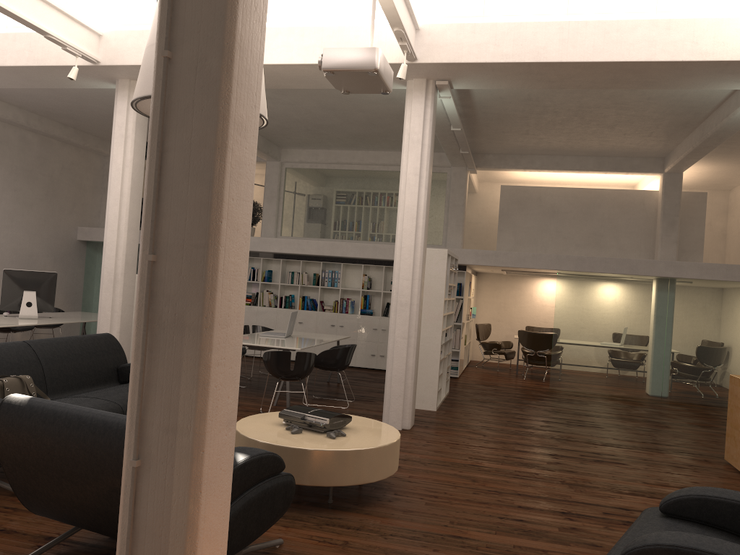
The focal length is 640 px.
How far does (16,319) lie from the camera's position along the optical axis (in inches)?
447

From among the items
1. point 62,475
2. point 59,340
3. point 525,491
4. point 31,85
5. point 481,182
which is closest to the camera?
point 62,475

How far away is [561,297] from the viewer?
14304mm

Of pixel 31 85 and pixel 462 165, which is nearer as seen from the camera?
pixel 31 85

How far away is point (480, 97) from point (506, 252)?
4.32m

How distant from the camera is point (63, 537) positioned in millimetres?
4494

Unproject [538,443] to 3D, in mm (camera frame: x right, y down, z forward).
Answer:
(2331, 2291, 8854)

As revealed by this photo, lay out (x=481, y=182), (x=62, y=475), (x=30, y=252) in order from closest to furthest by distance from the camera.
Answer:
(x=62, y=475)
(x=30, y=252)
(x=481, y=182)

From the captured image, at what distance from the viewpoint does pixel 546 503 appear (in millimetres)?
6294

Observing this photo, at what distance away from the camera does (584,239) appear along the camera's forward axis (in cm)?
1523

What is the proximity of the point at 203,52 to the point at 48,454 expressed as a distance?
2600 mm

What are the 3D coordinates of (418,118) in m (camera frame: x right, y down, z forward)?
(0.69, -2.27, 9.12)

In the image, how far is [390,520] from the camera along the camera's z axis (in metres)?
5.52

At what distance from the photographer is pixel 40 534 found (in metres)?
4.73

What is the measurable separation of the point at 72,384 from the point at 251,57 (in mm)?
5616

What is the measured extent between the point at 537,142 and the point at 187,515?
12338 mm

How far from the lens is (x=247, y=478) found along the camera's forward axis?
167 inches

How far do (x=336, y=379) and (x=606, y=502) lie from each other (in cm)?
753

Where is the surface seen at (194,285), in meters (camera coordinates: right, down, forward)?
(-0.80, 0.03, 2.94)

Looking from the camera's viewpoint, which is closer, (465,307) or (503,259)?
(503,259)

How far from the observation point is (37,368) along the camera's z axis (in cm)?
694

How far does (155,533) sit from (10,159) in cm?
1394

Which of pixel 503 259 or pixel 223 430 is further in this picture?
pixel 503 259
